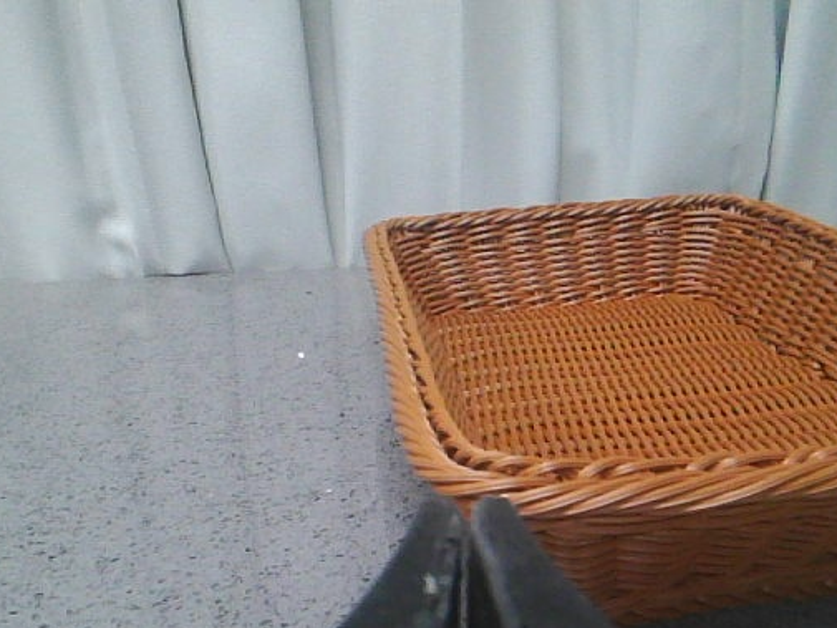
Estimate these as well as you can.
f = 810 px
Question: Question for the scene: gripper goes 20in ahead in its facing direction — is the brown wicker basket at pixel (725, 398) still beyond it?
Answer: no

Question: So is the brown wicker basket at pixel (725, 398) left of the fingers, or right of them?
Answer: right

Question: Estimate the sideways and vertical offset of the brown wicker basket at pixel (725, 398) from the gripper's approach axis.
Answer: right: 4.9in, down: 2.8in

